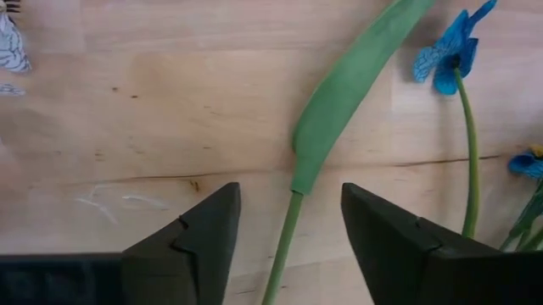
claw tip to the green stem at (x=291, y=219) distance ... 0.4 in
